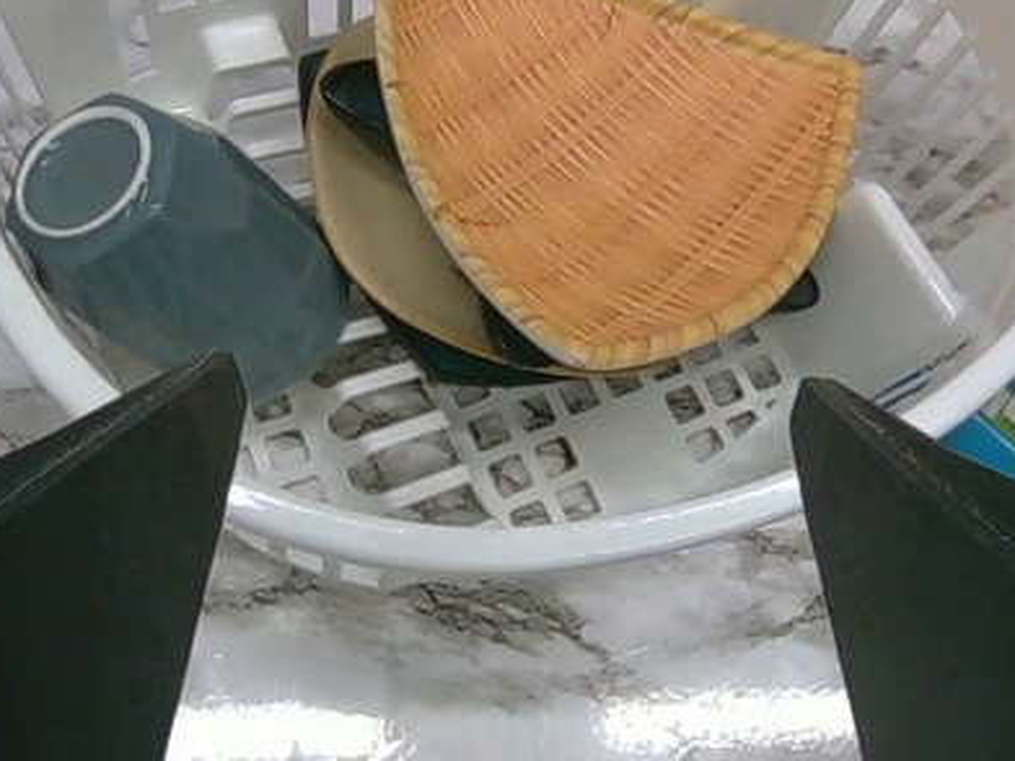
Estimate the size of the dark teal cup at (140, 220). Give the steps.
Real size ≈ 12.6 cm
Edge pixels: (31, 145), (329, 350)
Apparent size = sqrt((329 - 31)^2 + (350 - 145)^2) = 362 px
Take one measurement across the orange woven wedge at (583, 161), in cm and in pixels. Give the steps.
Real size ≈ 18.3 cm
Edge pixels: (382, 82), (813, 252)
Apparent size = sqrt((813 - 382)^2 + (252 - 82)^2) = 463 px
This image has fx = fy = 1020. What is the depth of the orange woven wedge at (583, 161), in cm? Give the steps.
Distance from the camera = focal length * real size / apparent size = 1020 * 18.3 / 463 = 40.3 cm
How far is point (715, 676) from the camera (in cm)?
40.9
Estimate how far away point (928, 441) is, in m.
0.115
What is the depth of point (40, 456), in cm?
10.9
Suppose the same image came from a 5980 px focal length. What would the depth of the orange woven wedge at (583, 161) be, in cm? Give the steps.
Distance from the camera = focal length * real size / apparent size = 5980 * 18.3 / 463 = 236.4 cm
